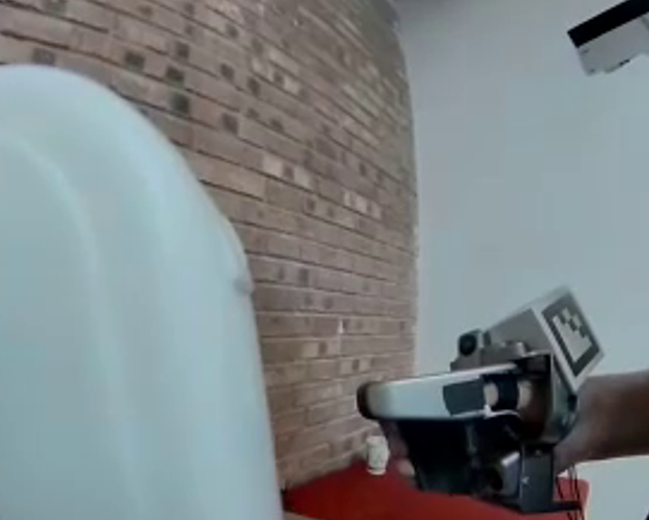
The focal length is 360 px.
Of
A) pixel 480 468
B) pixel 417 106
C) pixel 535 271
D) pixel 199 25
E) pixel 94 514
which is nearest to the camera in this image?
pixel 94 514

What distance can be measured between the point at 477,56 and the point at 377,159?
0.670 m

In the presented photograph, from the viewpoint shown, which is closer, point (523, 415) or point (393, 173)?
point (523, 415)

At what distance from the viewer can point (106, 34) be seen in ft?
1.701

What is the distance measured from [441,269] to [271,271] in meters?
0.819

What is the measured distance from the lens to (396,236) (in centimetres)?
130.0

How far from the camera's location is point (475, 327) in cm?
129.8

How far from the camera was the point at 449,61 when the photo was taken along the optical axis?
4.826 ft

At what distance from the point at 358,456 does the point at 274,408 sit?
1.519 feet

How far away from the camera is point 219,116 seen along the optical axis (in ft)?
2.313

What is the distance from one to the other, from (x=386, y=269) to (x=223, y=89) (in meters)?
0.747

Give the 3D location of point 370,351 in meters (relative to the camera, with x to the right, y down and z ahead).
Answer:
(0.146, 0.273, 1.120)

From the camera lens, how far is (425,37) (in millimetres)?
1531

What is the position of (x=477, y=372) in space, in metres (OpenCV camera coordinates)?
(0.100, 0.067, 0.229)

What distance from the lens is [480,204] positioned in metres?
1.353

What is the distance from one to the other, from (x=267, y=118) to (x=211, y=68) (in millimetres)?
166

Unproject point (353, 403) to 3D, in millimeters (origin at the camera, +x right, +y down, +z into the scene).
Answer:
(99, 414, 1034)

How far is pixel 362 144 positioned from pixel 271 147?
42.6cm

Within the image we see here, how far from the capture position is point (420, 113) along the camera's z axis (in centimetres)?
151.6

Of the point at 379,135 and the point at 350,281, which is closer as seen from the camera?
the point at 350,281

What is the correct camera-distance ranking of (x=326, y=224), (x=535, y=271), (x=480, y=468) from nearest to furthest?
(x=480, y=468) → (x=326, y=224) → (x=535, y=271)

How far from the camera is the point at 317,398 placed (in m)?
0.893

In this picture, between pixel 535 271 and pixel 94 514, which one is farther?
pixel 535 271
